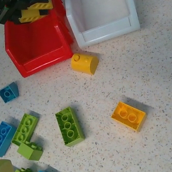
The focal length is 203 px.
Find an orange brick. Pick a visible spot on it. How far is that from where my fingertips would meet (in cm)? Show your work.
Where the fingertips would meet: pixel (92, 169), depth: about 9.3 cm
Orange brick: pixel (128, 115), depth: about 32.3 cm
Forward = object depth - fingertip depth = 32.3 - 9.3 = 23.0 cm
Right of the fingertips: about 6.1 cm
Down from the fingertips: about 0.0 cm
Distance = sqrt(forward^2 + right^2 + down^2) = sqrt(23.0^2 + 6.1^2 + 0.0^2) = 23.8 cm
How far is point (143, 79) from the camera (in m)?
0.36
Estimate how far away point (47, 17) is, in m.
0.47
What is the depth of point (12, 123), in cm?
42.8
